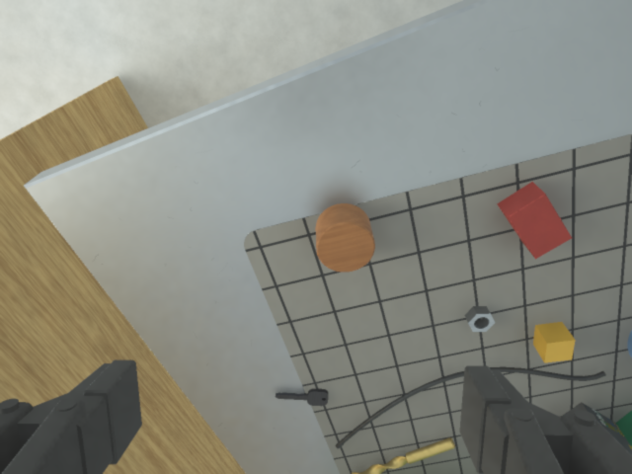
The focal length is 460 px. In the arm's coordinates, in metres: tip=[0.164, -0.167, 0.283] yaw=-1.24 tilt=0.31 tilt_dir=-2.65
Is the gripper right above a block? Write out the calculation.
Block: at (534, 219)
Spot straight below the gripper: (303, 165)
Offset right in the picture ≈ 0.157 m
Offset up in the picture ≈ -0.033 m
Picture right, in the arm's axes = (cos(yaw), sin(yaw)) = (cos(-1.24), sin(-1.24)) = (0.325, -0.946)
Picture up, in the arm's axes = (-sin(yaw), cos(yaw)) = (0.946, 0.325)
Move = offset right × picture right + offset up × picture up = 0.157 × (0.325, -0.946) + (-0.033) × (0.946, 0.325) = (0.020, -0.159) m
Target = tip + move = (0.164, -0.167) + (0.020, -0.159) = (0.184, -0.326) m
Distance to move = √(0.020² + (-0.159)²) = 0.160 m
Lined up (within 0.02 m)? 0.160 ≥ 0.02, so no
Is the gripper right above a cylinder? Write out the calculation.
Cylinder: at (344, 238)
Spot straight below the gripper: (303, 165)
Offset right in the picture ≈ 0.026 m
Offset up in the picture ≈ -0.041 m
Picture right, in the arm's axes = (cos(yaw), sin(yaw)) = (cos(-1.24), sin(-1.24)) = (0.325, -0.946)
Picture up, in the arm's axes = (-sin(yaw), cos(yaw)) = (0.946, 0.325)
Move = offset right × picture right + offset up × picture up = 0.026 × (0.325, -0.946) + (-0.041) × (0.946, 0.325) = (-0.030, -0.038) m
Target = tip + move = (0.164, -0.167) + (-0.030, -0.038) = (0.134, -0.205) m
Distance to move = √((-0.030)² + (-0.038)²) = 0.048 m
Lined up (within 0.02 m)? 0.048 ≥ 0.02, so no
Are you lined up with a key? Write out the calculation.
Key: at (311, 396)
Spot straight below the gripper: (303, 165)
Offset right in the picture ≈ 0.003 m
Offset up in the picture ≈ -0.226 m
Picture right, in the arm's axes = (cos(yaw), sin(yaw)) = (cos(-1.24), sin(-1.24)) = (0.325, -0.946)
Picture up, in the arm's axes = (-sin(yaw), cos(yaw)) = (0.946, 0.325)
Move = offset right × picture right + offset up × picture up = 0.003 × (0.325, -0.946) + (-0.226) × (0.946, 0.325) = (-0.213, -0.076) m
Target = tip + move = (0.164, -0.167) + (-0.213, -0.076) = (-0.049, -0.243) m
Distance to move = √((-0.213)² + (-0.076)²) = 0.226 m
Lined up (within 0.02 m)? 0.226 ≥ 0.02, so no
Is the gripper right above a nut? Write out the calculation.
Nut: at (481, 323)
Spot straight below the gripper: (303, 165)
Offset right in the picture ≈ 0.145 m
Offset up in the picture ≈ -0.140 m
Picture right, in the arm's axes = (cos(yaw), sin(yaw)) = (cos(-1.24), sin(-1.24)) = (0.325, -0.946)
Picture up, in the arm's axes = (-sin(yaw), cos(yaw)) = (0.946, 0.325)
Move = offset right × picture right + offset up × picture up = 0.145 × (0.325, -0.946) + (-0.140) × (0.946, 0.325) = (-0.085, -0.183) m
Target = tip + move = (0.164, -0.167) + (-0.085, -0.183) = (0.079, -0.350) m
Distance to move = √((-0.085)² + (-0.183)²) = 0.202 m
Lined up (within 0.02 m)? 0.202 ≥ 0.02, so no
